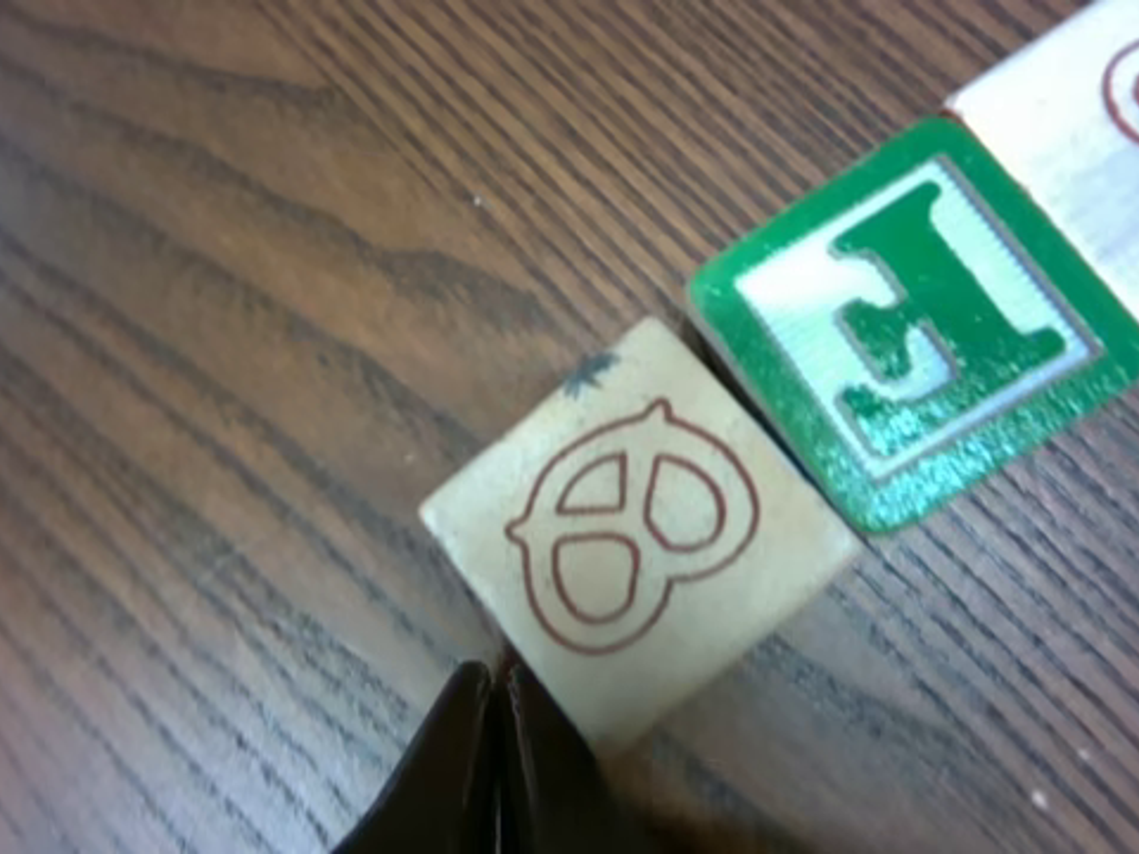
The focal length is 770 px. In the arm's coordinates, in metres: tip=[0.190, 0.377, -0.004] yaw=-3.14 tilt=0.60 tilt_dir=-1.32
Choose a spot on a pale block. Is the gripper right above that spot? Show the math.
Pale block: pixel (1114, 115)
Where the gripper would land: (499, 697)
Offset right in the picture ≈ 0.060 m
Offset up in the picture ≈ 0.059 m
Picture right, in the arm's axes = (cos(yaw), sin(yaw)) = (cos(-3.14), sin(-3.14)) = (-1.000, -0.002)
Picture up, in the arm's axes = (-sin(yaw), cos(yaw)) = (0.002, -1.000)
Move = offset right · picture right + offset up · picture up = 0.060 · (-1.000, -0.002) + 0.059 · (0.002, -1.000) = (-0.060, -0.059) m
Goal = tip + move = (0.190, 0.377) + (-0.060, -0.059) = (0.130, 0.318) m
Distance to move = √((-0.060)² + (-0.059)²) = 0.084 m
Lined up (within 0.02 m)? 0.084 ≥ 0.02, so no
